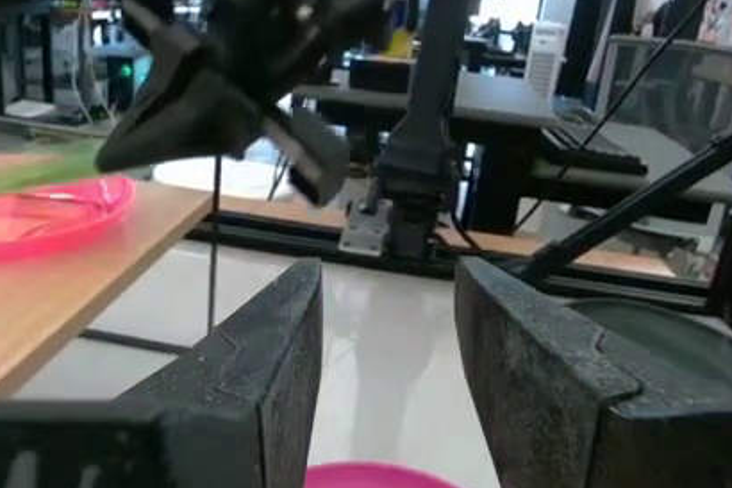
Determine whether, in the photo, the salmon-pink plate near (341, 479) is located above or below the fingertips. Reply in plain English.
In the photo, the salmon-pink plate near (341, 479) is below the fingertips.
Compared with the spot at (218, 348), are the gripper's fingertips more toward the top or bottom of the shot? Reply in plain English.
The gripper's fingertips are closer to the top edge than the spot at (218, 348).
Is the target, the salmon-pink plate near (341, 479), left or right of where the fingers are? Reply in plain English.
Left!
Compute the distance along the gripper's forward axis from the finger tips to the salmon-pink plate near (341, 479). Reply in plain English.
Still 6.6 inches.
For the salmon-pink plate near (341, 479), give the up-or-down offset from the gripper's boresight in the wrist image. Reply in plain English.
Looks like 8.8 inches down.
